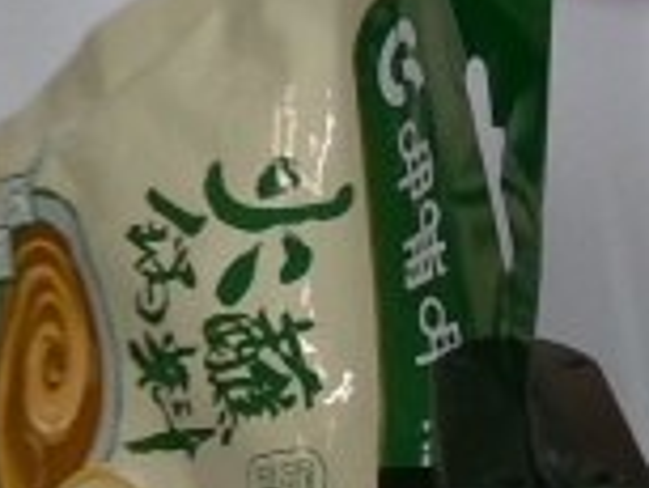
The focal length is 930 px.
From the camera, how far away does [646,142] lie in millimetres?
214

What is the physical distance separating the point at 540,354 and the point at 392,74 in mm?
44

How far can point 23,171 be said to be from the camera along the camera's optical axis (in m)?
0.218

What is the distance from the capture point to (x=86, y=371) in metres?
0.195

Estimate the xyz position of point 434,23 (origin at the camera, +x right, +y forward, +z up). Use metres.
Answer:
(0.014, 0.115, 0.027)

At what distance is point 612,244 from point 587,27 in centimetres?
5.6

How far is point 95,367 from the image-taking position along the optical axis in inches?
7.66

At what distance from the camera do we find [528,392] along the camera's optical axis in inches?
3.69

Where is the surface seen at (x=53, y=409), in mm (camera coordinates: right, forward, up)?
(-56, 198, -35)

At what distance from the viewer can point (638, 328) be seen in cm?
19.9

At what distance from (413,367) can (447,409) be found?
4.0cm

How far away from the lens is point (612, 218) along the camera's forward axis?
0.685ft

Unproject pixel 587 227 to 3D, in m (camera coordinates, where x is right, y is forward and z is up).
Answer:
(0.061, 0.209, 0.004)

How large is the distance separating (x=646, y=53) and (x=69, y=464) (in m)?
0.162

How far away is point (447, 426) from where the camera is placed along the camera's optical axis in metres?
0.088

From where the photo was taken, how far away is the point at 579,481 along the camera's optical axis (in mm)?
77
